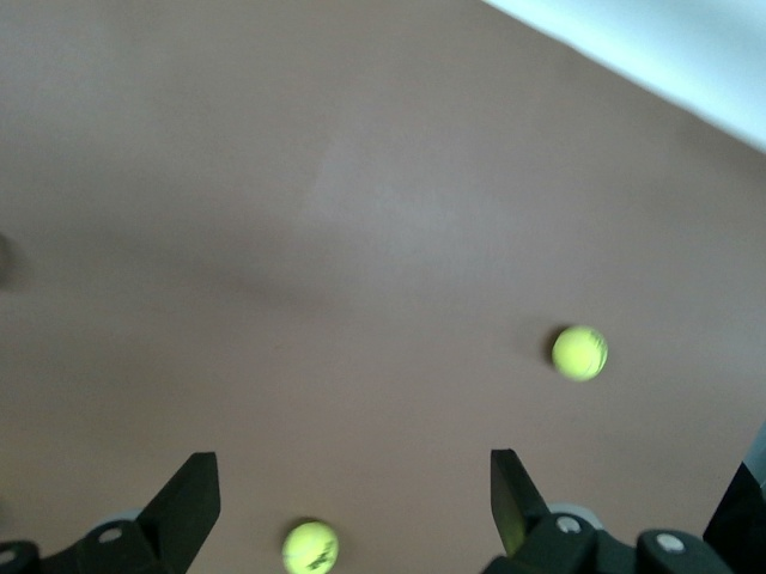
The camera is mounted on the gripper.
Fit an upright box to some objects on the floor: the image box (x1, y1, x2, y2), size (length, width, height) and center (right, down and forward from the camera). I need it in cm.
1. yellow tennis ball: [552, 325, 608, 381]; [7.0, 5.9, 5.6]; [26.1, 8.7, 62.4] cm

